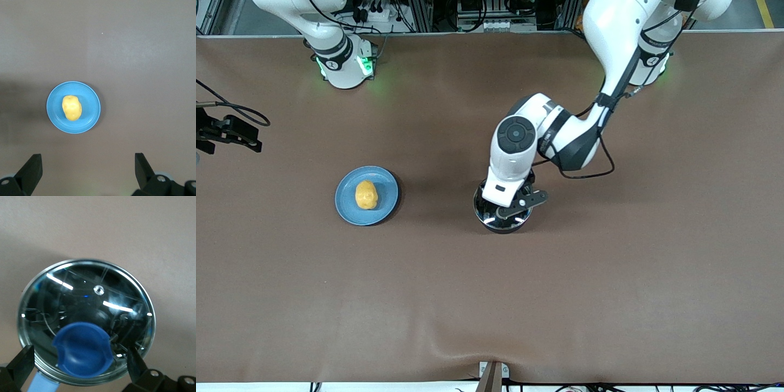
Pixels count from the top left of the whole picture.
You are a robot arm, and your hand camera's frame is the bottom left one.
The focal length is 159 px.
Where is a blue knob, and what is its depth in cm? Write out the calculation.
Pixel: (83, 349)
Edge pixels: (76, 322), (90, 378)
Size in the image = sqrt((90 - 76)^2 + (378 - 322)^2) = 58 px
Actual size ≈ 5.7 cm
Distance from the camera = focal length * actual size / size in the image = 159 * 5.7 / 58 = 15.6 cm
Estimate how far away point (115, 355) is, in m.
0.198
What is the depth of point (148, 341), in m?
0.204
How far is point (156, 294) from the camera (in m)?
0.274
